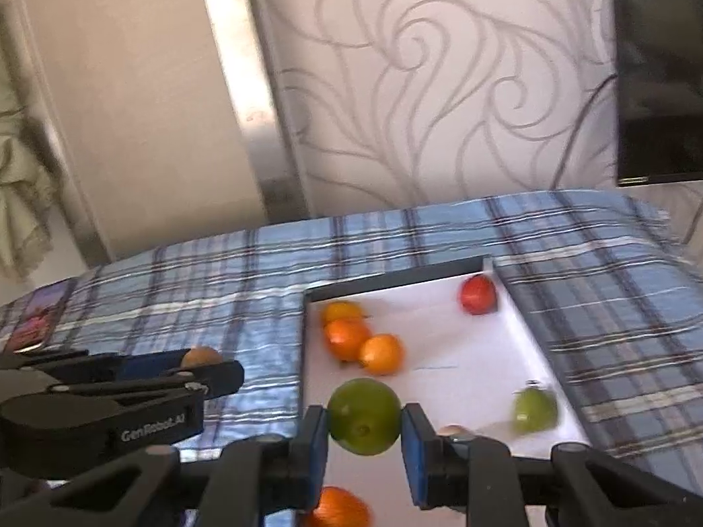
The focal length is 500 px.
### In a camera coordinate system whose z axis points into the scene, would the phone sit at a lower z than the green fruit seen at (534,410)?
No

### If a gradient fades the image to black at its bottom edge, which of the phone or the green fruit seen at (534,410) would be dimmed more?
The green fruit

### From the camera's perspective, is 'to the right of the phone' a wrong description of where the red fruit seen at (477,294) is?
No

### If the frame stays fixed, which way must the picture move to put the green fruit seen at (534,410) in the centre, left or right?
Left

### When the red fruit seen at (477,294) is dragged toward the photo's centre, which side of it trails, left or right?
Right

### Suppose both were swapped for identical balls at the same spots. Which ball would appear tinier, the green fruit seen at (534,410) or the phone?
The phone

